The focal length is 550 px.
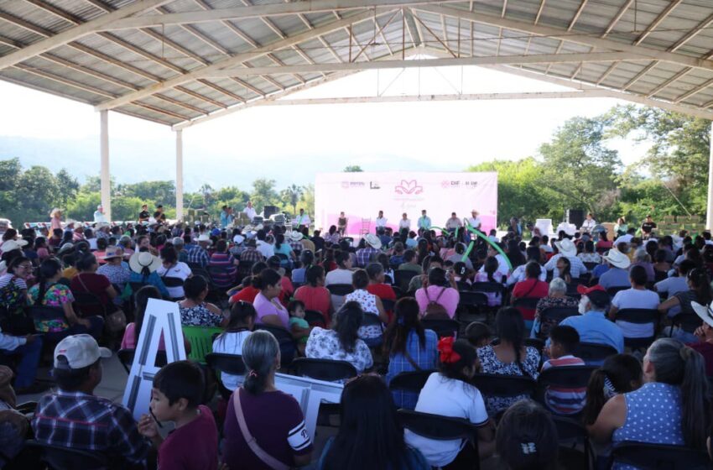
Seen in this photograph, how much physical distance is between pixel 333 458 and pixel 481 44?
17590 mm

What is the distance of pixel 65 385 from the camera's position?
2.31m

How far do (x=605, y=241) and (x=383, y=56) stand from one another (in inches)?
484

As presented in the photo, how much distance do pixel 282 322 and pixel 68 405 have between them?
219 centimetres

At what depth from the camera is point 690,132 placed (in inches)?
948

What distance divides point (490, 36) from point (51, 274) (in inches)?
577

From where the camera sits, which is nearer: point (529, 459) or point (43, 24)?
point (529, 459)

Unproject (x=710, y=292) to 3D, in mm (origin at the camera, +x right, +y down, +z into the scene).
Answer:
(3144, 510, 4848)

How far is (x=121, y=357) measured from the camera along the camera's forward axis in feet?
12.1

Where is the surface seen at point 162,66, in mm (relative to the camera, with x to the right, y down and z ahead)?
(-5436, -4708, 15297)

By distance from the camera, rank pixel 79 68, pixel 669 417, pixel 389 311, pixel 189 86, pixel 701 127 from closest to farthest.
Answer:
1. pixel 669 417
2. pixel 389 311
3. pixel 79 68
4. pixel 189 86
5. pixel 701 127

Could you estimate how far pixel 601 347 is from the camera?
365 centimetres

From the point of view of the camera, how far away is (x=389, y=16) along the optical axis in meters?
16.4

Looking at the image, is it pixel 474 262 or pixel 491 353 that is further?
pixel 474 262

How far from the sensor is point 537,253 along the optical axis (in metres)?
7.76

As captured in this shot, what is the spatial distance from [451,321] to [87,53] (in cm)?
1223

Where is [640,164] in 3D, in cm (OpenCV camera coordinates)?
(1332, -332, 2562)

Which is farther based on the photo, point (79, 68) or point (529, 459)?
point (79, 68)

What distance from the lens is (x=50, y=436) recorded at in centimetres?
226

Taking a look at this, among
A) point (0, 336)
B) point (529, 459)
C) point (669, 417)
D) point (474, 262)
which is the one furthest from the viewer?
point (474, 262)

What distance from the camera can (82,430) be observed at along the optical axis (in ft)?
7.36

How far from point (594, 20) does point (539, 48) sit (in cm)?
381

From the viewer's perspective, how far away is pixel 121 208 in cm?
3125
